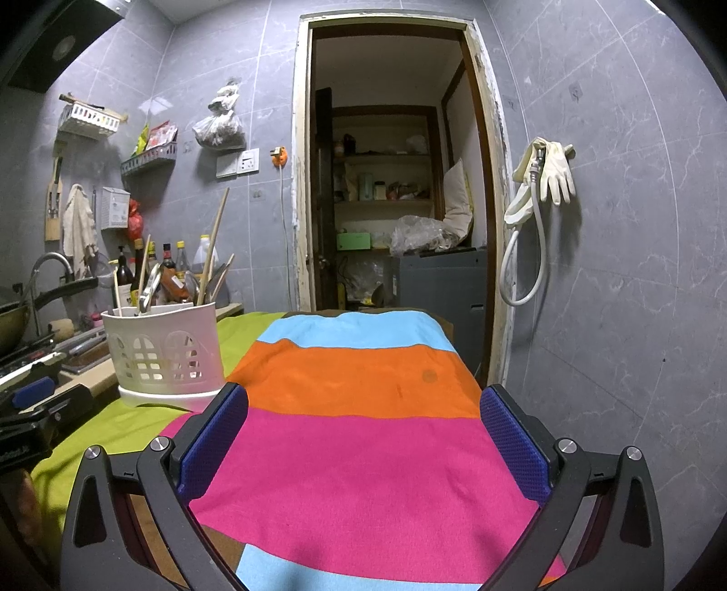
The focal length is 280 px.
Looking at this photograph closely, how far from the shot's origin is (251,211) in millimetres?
873

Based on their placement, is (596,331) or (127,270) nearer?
(596,331)

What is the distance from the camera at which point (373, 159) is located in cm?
202.8

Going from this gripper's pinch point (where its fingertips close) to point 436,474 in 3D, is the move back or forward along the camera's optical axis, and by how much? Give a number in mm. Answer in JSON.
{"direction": "forward", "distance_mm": 58}

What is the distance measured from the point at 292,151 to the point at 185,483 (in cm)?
98.3

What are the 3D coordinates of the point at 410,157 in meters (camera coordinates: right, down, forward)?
(0.399, -1.175, 2.000)

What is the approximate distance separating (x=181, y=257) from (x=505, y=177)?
3.984ft

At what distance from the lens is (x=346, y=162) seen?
2.02 m

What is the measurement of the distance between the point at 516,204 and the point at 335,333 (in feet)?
2.23

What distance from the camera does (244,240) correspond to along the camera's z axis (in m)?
0.89

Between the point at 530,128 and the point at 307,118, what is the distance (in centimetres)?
81.6

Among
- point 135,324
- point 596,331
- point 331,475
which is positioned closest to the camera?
point 331,475

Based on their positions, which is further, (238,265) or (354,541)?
(238,265)

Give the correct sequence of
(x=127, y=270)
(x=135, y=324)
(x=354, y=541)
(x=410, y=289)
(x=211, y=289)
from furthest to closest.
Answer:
(x=410, y=289) > (x=127, y=270) > (x=211, y=289) > (x=135, y=324) > (x=354, y=541)

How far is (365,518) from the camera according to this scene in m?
0.15

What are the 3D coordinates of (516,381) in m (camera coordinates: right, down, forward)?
(0.615, 0.308, 0.952)

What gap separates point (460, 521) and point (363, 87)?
2522 millimetres

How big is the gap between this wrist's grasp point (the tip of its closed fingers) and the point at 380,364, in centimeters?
29.0

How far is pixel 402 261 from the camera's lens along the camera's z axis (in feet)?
4.10

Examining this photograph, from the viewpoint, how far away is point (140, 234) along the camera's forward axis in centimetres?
83.6

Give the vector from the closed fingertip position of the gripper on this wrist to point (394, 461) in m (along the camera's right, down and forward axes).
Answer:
(0.028, 0.097, 0.079)

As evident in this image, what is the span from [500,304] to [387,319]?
22.56 inches

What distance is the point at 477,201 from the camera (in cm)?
145.9

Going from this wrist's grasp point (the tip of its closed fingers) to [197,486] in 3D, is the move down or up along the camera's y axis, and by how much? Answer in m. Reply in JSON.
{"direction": "down", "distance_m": 0.019}

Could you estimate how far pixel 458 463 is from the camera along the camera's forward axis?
0.20 metres

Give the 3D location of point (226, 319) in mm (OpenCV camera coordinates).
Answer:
(-336, 40, 643)

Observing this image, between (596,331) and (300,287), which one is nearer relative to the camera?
(596,331)
